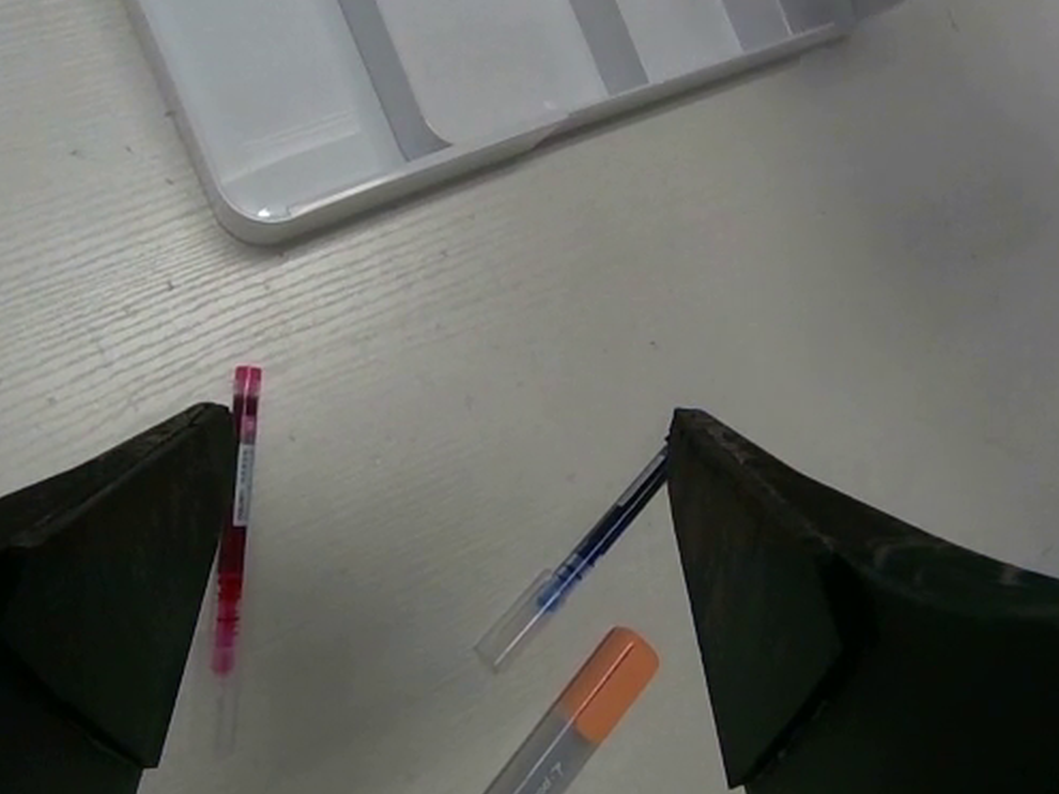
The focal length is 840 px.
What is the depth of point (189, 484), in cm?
12.9
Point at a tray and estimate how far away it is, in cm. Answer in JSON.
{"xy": [452, 163], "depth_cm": 31.8}
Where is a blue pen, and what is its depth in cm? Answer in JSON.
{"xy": [582, 557], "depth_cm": 35.2}
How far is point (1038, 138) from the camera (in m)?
0.465
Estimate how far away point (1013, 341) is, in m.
0.444
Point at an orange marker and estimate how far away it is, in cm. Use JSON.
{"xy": [565, 741], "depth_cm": 33.7}
